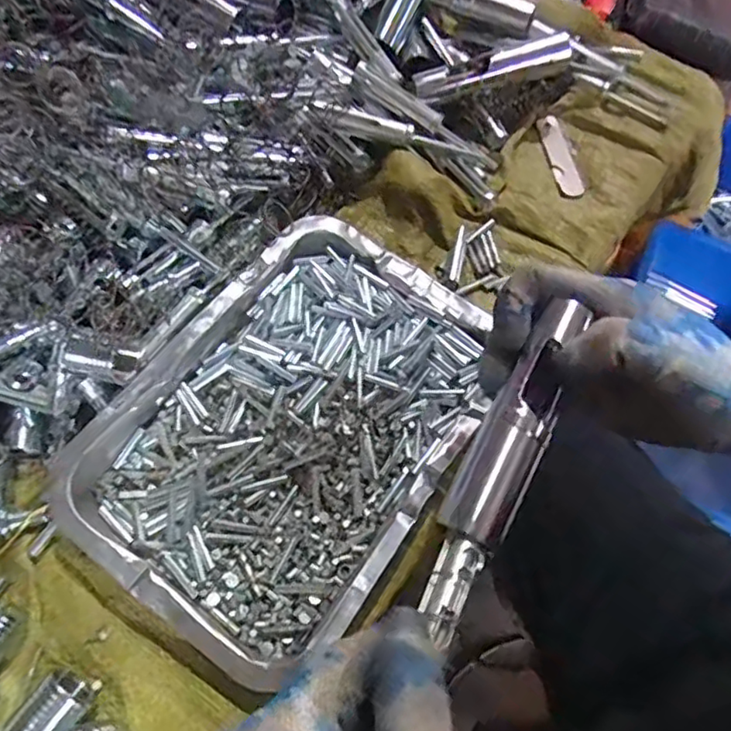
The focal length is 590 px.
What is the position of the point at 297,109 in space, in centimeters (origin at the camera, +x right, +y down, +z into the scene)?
(-5.0, -18.8, 43.4)

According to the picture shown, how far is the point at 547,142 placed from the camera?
1.591 feet

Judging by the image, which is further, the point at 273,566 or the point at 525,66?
the point at 525,66

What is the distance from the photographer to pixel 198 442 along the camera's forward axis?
13.93 inches

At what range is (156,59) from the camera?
437mm

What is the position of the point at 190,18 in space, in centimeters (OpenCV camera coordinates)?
(-13.2, -26.1, 44.6)

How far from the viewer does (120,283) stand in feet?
1.213

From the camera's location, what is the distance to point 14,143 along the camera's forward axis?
384 millimetres

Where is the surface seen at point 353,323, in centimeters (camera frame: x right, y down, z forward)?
(-0.8, -2.8, 39.0)

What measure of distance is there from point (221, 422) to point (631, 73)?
450 mm

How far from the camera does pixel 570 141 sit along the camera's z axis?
48.2 centimetres

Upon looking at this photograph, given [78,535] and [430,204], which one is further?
[430,204]

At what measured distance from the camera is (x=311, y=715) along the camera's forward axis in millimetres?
178

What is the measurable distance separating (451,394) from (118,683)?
0.801 ft

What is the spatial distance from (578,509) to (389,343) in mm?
247

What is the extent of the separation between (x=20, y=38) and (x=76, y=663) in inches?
16.33

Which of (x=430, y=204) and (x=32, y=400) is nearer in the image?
(x=32, y=400)

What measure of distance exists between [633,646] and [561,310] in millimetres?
307

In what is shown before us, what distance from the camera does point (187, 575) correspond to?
1.060 feet

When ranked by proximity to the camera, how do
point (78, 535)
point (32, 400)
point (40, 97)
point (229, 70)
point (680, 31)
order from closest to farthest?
point (78, 535)
point (32, 400)
point (40, 97)
point (229, 70)
point (680, 31)

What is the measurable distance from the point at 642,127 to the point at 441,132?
0.168 m

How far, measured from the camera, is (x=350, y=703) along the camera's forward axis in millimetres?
187

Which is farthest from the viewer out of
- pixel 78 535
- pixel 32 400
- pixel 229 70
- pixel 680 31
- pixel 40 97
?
pixel 680 31
